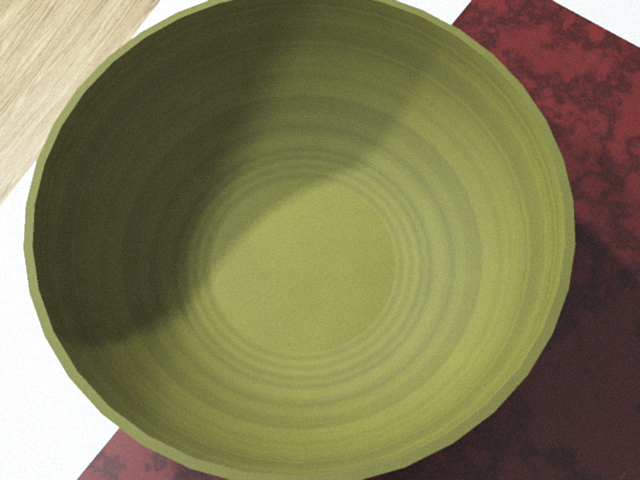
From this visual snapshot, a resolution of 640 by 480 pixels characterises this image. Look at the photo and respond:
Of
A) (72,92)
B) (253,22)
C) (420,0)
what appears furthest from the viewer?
(72,92)

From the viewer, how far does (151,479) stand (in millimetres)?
279

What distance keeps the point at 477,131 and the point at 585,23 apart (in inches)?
3.95

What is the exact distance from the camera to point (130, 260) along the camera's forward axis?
0.293m

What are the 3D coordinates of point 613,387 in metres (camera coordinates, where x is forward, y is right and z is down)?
(0.290, 0.106, 0.053)

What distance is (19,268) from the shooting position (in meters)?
0.310

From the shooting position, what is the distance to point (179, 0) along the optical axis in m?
0.360

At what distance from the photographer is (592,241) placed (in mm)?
313

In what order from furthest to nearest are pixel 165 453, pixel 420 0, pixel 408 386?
pixel 420 0
pixel 408 386
pixel 165 453

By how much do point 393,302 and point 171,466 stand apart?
99 mm

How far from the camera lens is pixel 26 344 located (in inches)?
11.73

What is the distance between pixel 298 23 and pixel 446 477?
0.174 metres

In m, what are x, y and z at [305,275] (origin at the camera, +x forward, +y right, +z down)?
(0.304, -0.005, 0.013)

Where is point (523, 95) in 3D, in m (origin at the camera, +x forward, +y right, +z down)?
(0.272, 0.069, -0.049)

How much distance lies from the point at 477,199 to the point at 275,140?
8.4cm

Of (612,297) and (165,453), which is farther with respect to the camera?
(612,297)

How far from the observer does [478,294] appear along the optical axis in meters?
0.284

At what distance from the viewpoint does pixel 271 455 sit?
0.250m

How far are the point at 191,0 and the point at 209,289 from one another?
0.460 feet

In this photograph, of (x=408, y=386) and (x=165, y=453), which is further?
(x=408, y=386)

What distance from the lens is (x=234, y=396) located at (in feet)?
0.909

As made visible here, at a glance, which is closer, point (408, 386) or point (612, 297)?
point (408, 386)
